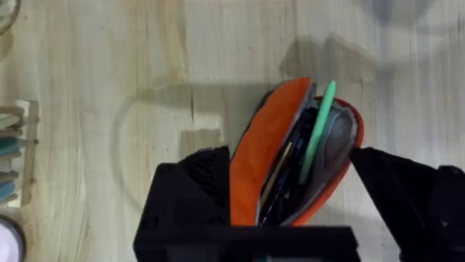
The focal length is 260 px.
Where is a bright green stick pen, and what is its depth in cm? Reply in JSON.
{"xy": [319, 127], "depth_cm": 27.8}
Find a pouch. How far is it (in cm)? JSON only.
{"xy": [291, 157], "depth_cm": 28.7}
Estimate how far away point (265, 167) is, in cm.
23.2
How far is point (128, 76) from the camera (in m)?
0.322
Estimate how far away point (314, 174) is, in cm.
28.0
